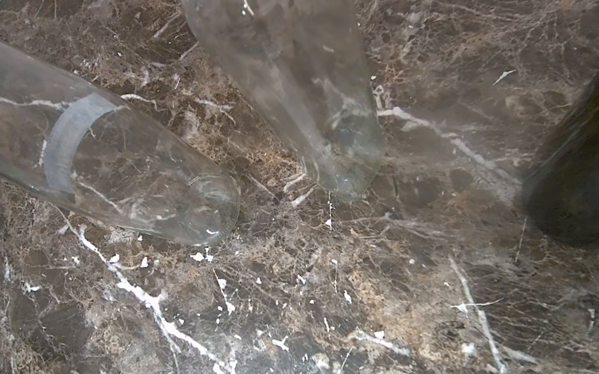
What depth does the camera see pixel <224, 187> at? Approx. 32.2 cm.
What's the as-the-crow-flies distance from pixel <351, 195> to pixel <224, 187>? Approx. 11.4 cm.
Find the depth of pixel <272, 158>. Approx. 33.6 cm.
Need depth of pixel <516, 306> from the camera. Approx. 24.0 cm.
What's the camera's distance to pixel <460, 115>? Approx. 29.2 cm.
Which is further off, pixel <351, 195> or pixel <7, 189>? Pixel <7, 189>.
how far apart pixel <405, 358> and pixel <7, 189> Approx. 50.3 cm.
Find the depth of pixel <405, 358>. Approx. 25.1 cm.
